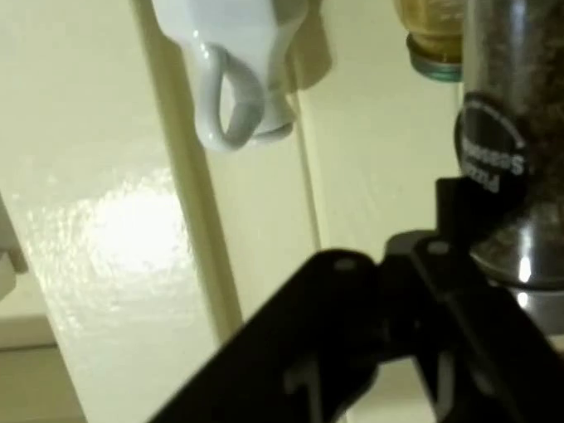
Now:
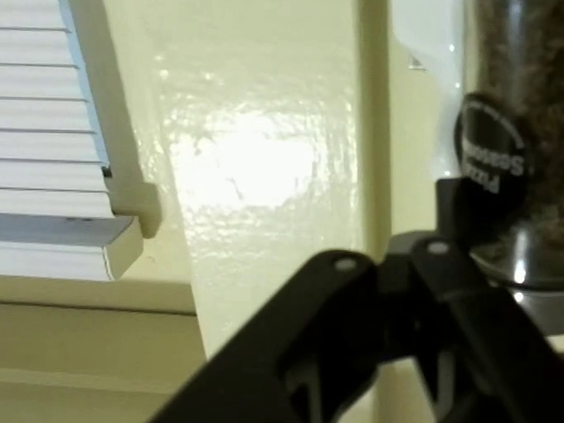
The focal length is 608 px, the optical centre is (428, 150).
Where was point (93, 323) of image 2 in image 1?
out of view
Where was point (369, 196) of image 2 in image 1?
[184, 181]
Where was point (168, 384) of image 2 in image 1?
[50, 412]
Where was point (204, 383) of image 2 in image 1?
on the gripper
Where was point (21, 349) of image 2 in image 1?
out of view
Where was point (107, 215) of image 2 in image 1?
out of view
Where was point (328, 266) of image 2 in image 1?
on the gripper
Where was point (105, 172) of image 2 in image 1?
out of view
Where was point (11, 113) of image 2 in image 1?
out of view
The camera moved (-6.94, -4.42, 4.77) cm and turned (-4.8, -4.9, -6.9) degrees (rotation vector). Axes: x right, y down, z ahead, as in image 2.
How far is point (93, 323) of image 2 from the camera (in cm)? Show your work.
Same point in image 1: out of view, so can't triangulate
Depth ~ 45.5 cm
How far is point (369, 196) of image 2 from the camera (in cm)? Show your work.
Same point in image 1: (184, 181)
Lens distortion: small
Corrected for the turn = (184, 181) rotated by (4.8, 4.9, 6.9) degrees = (243, 104)
Shift in x = 243 - 369 = -126 px
Pixels from centre = 243 - 428 = -185 px
Depth = (focal length * move right - pixels from centre * move ahead) / shift = (608 * (-6.94) - (-185) * 4.77) / (-126) = (-4219.52 - (-882.45)) / (-126) = -3337.07 / (-126) = 26.5 cm
